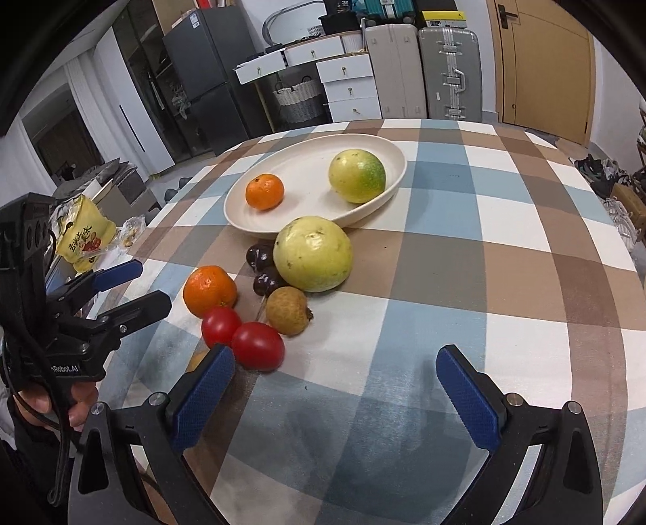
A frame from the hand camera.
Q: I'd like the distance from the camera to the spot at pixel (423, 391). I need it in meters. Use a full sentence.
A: Seen from the camera, the spot at pixel (423, 391) lies at a depth of 0.116 m.
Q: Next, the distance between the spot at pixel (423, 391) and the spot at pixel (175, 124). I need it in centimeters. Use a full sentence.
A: Measured in 3D, the distance from the spot at pixel (423, 391) to the spot at pixel (175, 124) is 305.5 cm.
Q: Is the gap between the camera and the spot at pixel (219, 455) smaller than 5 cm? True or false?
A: False
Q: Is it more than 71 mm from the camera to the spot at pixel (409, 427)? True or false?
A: True
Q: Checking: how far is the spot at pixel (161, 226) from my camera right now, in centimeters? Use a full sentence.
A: The spot at pixel (161, 226) lies at roughly 32.9 cm from the camera.
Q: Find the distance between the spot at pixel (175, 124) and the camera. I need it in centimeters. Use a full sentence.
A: In camera coordinates, the spot at pixel (175, 124) has a depth of 187.5 cm.
